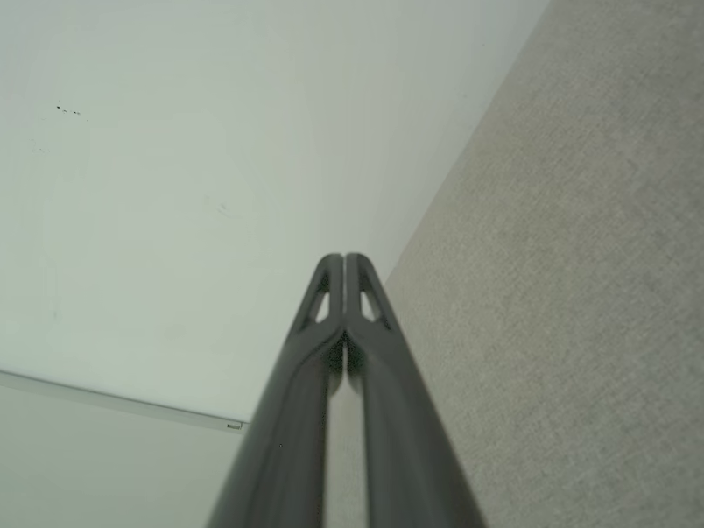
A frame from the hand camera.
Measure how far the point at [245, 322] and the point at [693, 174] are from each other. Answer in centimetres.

79.1 centimetres.

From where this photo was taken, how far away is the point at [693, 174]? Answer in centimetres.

17.1 centimetres.

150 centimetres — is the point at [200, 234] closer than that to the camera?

Yep.

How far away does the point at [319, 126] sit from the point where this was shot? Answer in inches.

24.2 inches.

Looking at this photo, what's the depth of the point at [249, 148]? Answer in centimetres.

63.4 centimetres.

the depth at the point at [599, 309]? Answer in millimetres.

199 millimetres.

